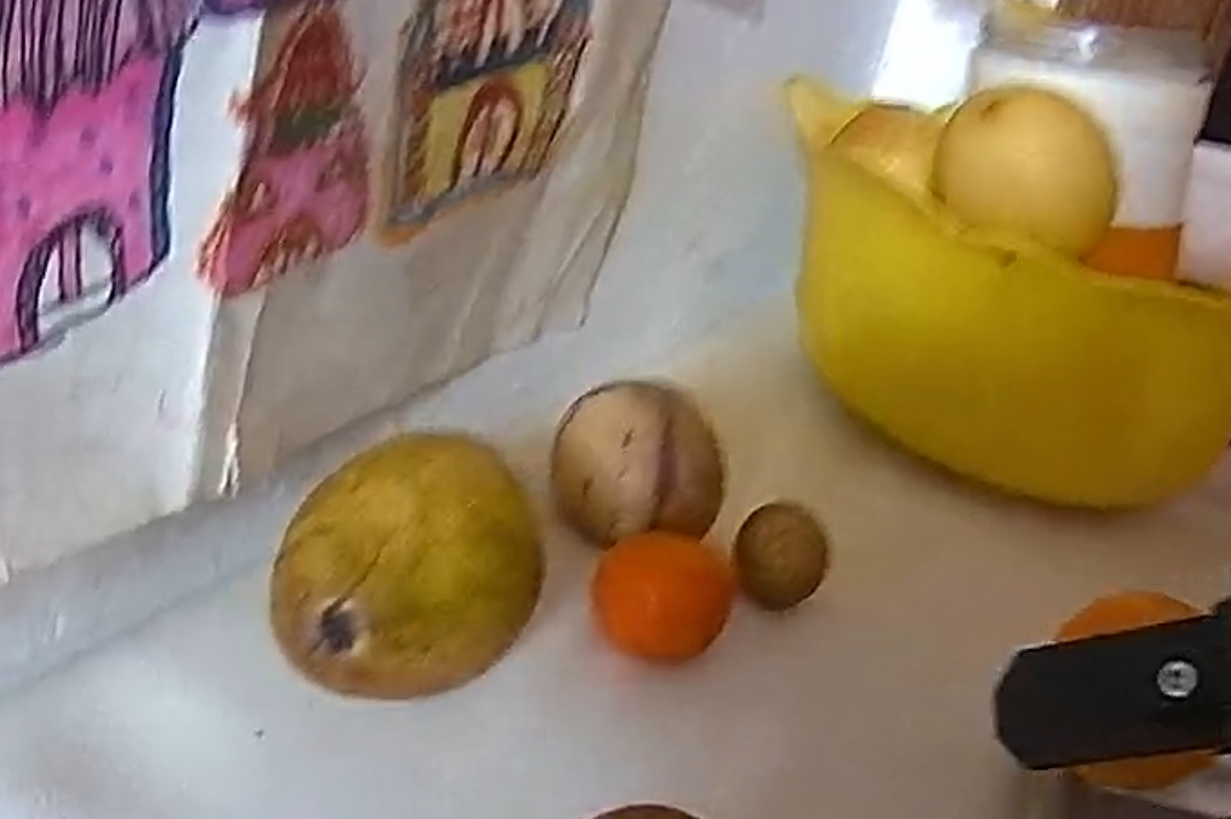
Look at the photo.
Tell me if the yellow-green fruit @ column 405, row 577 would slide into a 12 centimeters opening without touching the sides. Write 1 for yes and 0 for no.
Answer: 1
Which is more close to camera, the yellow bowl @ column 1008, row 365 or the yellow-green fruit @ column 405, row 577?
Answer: The yellow-green fruit.
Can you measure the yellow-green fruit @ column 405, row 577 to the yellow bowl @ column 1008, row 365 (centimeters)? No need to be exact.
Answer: 23 centimeters.
